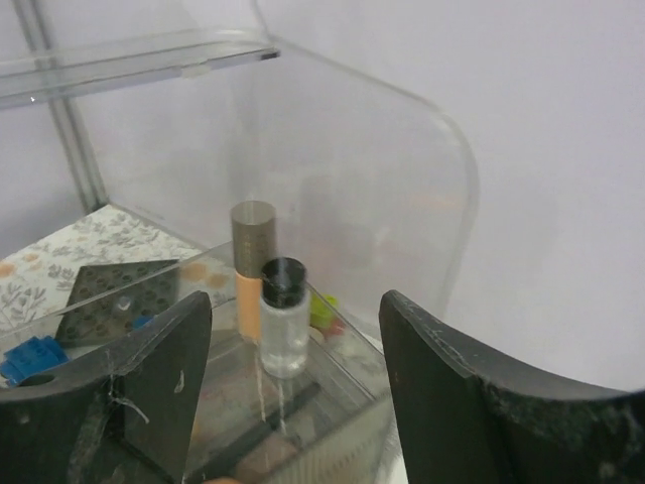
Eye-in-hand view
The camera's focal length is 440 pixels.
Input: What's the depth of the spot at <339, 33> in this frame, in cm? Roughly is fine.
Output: 37 cm
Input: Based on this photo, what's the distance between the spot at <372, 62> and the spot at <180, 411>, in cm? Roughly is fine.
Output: 34 cm
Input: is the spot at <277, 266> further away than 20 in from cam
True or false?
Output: false
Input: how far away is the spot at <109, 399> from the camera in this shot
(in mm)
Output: 68 mm
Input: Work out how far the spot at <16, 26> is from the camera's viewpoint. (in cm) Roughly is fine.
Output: 54 cm
